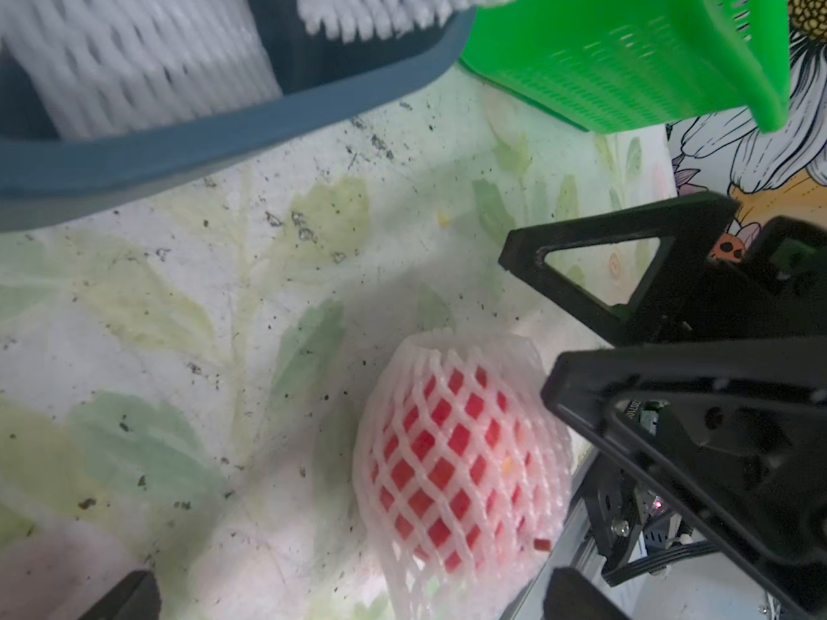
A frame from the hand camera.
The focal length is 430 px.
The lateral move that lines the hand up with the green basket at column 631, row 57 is 11.6 centimetres to the right.
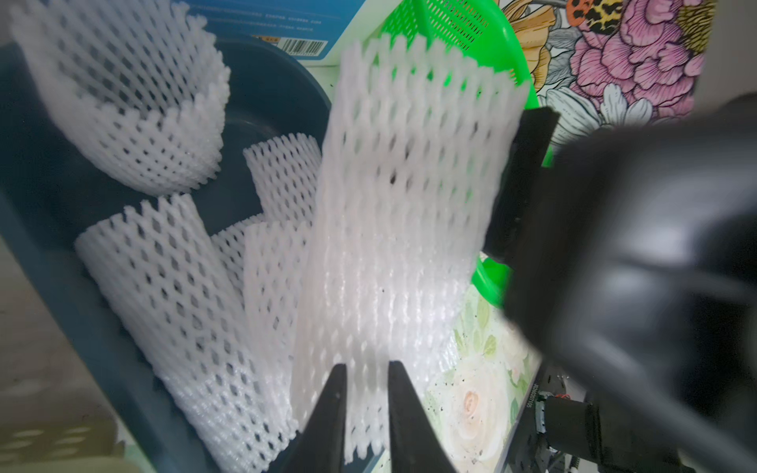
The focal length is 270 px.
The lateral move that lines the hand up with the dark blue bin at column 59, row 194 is 16.5 centimetres to the left.
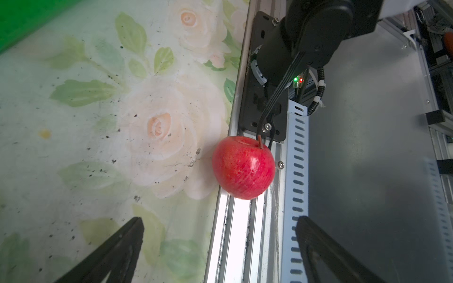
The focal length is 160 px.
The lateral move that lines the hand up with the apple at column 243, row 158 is 2.0 centimetres to the right.
